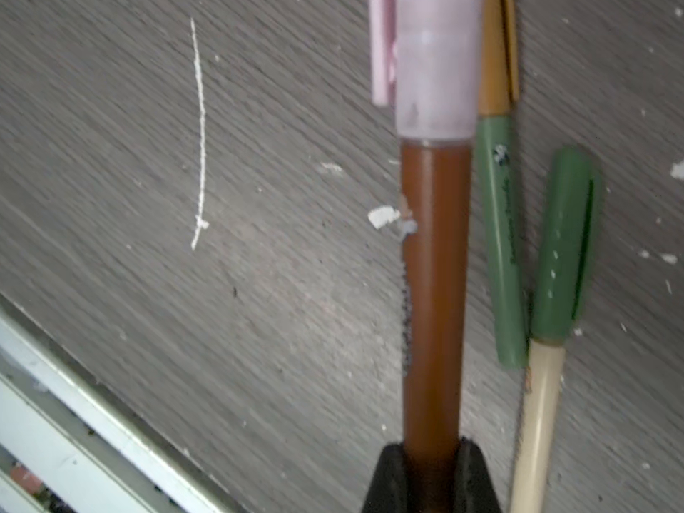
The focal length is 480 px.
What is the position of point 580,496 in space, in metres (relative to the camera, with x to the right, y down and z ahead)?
(0.085, 0.079, 0.168)

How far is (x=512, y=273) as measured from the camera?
153 millimetres

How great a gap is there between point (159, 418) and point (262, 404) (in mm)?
42

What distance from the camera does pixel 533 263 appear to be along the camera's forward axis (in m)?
0.159

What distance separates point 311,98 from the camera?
0.565ft

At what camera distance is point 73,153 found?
0.202m

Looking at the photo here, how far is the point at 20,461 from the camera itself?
23.4 centimetres

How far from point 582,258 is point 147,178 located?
161mm

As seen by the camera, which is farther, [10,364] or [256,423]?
[10,364]

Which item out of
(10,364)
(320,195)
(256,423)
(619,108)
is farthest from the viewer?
(10,364)

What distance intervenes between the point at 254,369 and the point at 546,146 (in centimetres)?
13.2

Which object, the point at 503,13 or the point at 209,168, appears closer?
the point at 503,13

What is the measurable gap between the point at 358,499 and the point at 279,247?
0.092 meters

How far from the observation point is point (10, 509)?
23.1 cm

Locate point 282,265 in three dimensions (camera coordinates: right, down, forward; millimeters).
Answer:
(-20, 2, 185)

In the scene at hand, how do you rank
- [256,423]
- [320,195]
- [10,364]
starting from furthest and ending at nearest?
[10,364]
[256,423]
[320,195]

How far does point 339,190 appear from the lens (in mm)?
175

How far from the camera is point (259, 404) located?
19.6 cm

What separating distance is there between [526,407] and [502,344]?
0.84 inches

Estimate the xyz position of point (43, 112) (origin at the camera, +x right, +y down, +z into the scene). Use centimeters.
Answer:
(-11.2, -5.4, 20.3)

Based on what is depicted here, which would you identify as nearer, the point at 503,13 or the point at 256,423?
the point at 503,13

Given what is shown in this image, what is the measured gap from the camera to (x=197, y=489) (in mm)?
209

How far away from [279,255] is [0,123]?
0.121m
